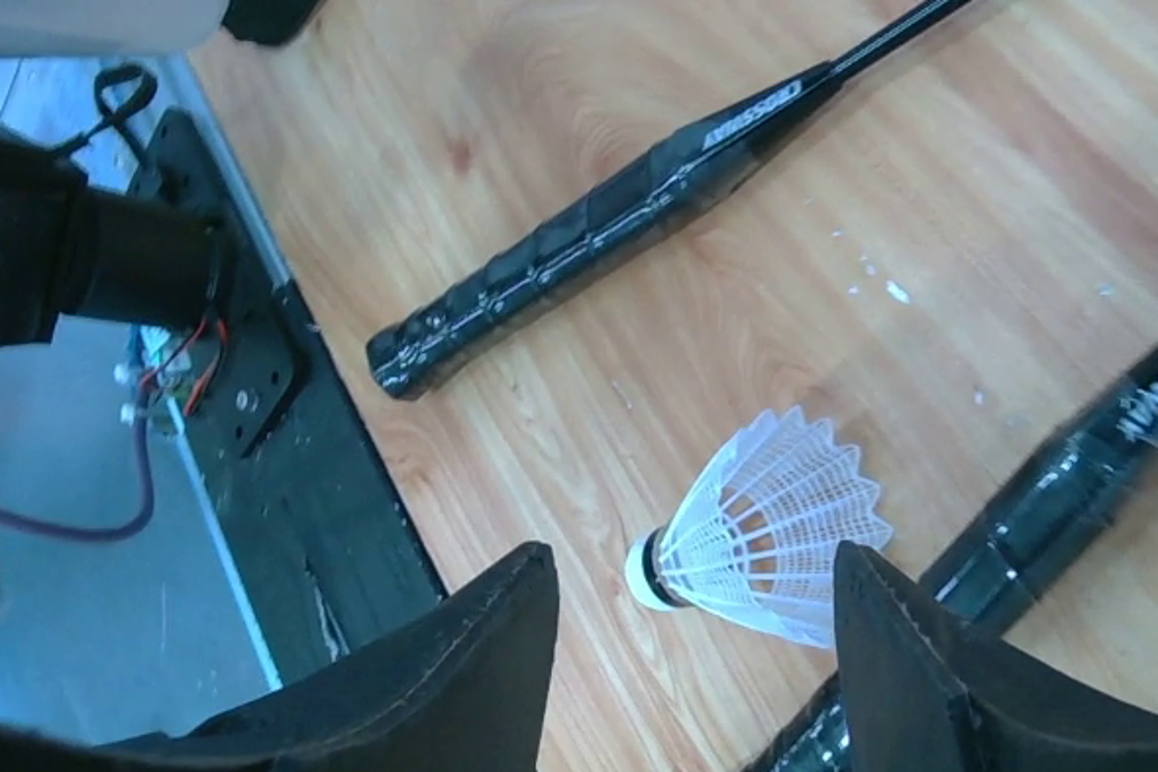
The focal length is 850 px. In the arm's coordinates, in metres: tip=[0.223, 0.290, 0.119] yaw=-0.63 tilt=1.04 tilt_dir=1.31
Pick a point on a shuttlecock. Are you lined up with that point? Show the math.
Shuttlecock: pixel (736, 560)
Spot straight below the gripper: (882, 547)
Gap right in the picture ≈ -0.024 m
Gap up in the picture ≈ -0.003 m
Picture right, in the arm's axes = (cos(yaw), sin(yaw)) = (cos(-0.63), sin(-0.63)) = (0.808, -0.589)
Picture up, in the arm's axes = (-sin(yaw), cos(yaw)) = (0.589, 0.808)
Move = gap right * picture right + gap up * picture up = -0.024 * (0.808, -0.589) + (-0.003) * (0.589, 0.808) = (-0.021, 0.012) m
Goal = tip + move = (0.223, 0.290) + (-0.021, 0.012) = (0.202, 0.302) m
Length of the move = sqrt((-0.021)^2 + 0.012^2) = 0.024 m
Lined up (within 0.02 m)? 0.024 >= 0.02, so no
